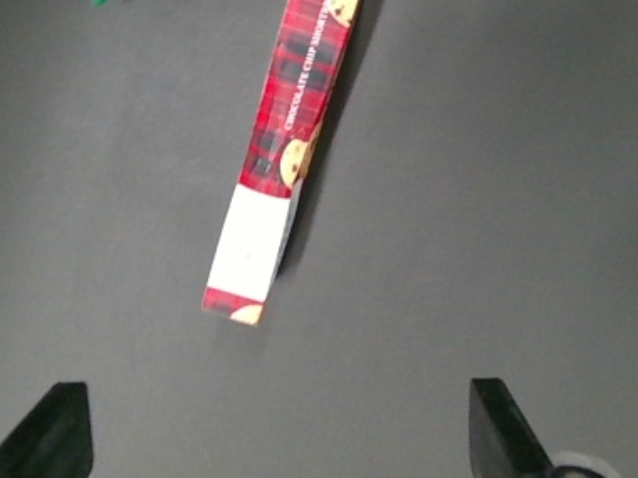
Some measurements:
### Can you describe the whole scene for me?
A long, narrow red plaid box with a white section and pictures of cookies lies on a plain grey surface, running out of view at the top. Two dark gripper fingers show at the bottom left and bottom right. There is also a tiny bit of something green at the top left edge.

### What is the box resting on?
The box is resting on a plain grey surface.

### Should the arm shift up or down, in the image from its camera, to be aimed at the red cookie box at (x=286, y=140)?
Move the hand up.

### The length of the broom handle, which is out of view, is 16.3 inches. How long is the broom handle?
The broom handle is 16.3 inches long.

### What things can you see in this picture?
I can see a red plaid cookie box, two dark gripper fingers, a small bit of something green and a grey surface.

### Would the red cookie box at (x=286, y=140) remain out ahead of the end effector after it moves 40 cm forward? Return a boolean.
false

